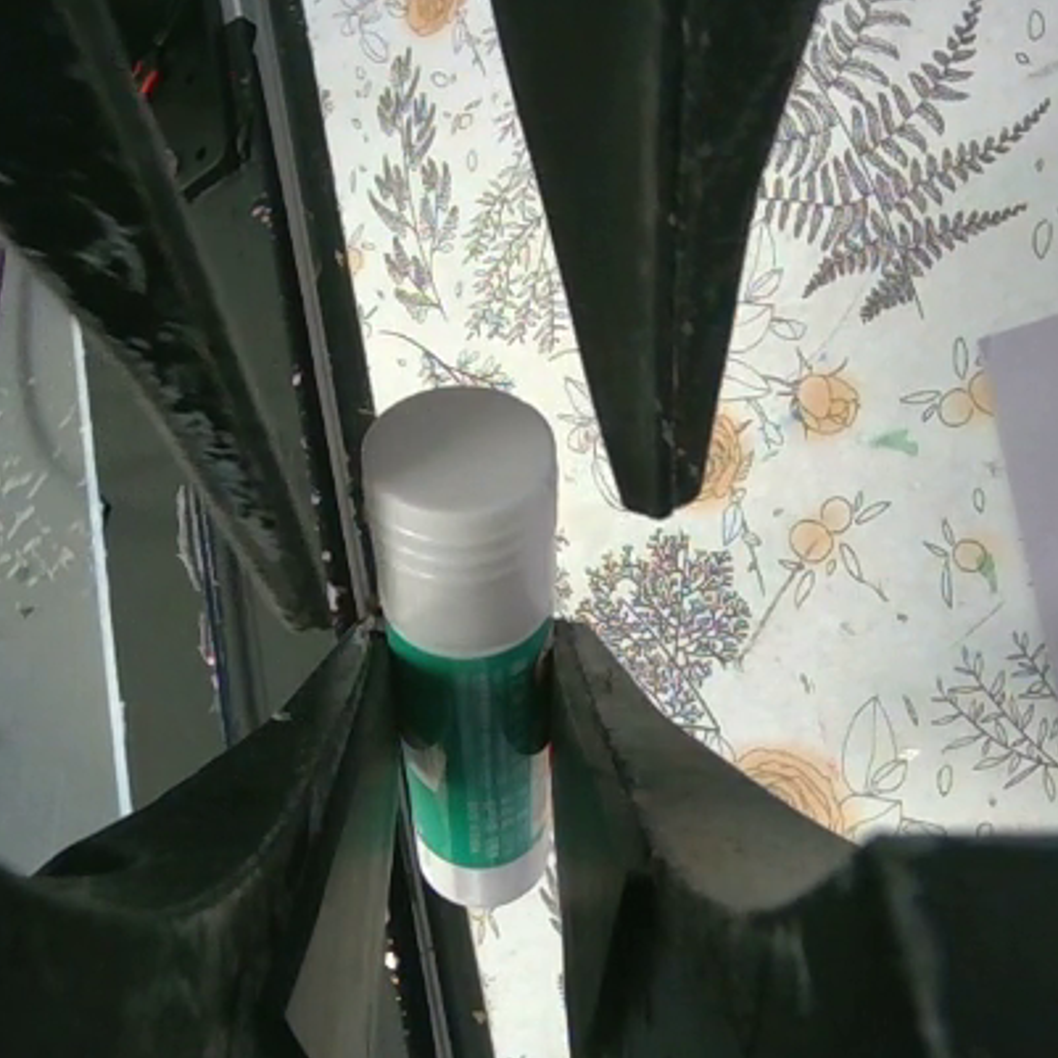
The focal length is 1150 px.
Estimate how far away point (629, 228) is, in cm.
9.8
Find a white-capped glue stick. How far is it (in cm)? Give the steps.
Location: (457, 452)
Edge pixels: (391, 647), (547, 647)
Size in pixels = 547 - 391 = 156 px
Physical size ~ 1.7 cm
Depth = focal length * physical size / size in pixels = 1150 * 1.7 / 156 = 12.5 cm
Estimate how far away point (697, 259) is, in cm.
9.9
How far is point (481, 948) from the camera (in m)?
0.36
